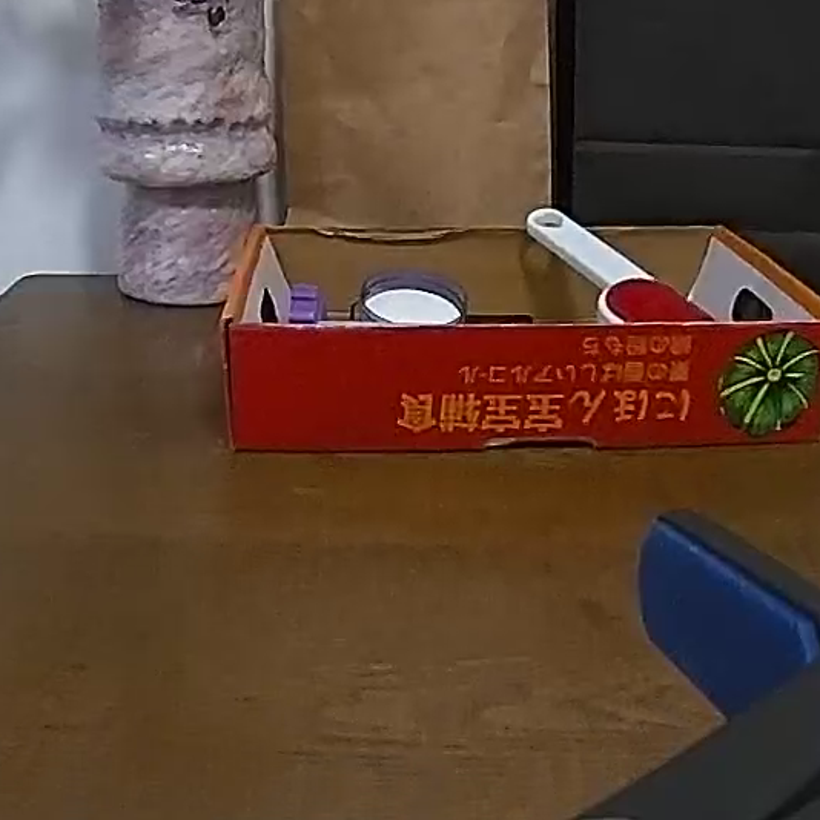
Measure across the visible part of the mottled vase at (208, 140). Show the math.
Actual size: about 12.5 cm
Endpoints: (103, 145), (271, 138)
Size in the image = sqrt((271 - 103)^2 + (145 - 138)^2) = 168 px
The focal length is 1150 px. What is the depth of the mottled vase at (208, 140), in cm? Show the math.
Depth = focal length * actual size / size in the image = 1150 * 12.5 / 168 = 85.6 cm
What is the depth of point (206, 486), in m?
0.56
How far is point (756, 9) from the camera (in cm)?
76.8
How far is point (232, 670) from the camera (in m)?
0.41
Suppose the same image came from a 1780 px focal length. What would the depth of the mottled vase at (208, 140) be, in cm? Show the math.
Depth = focal length * actual size / size in the image = 1780 * 12.5 / 168 = 132.4 cm
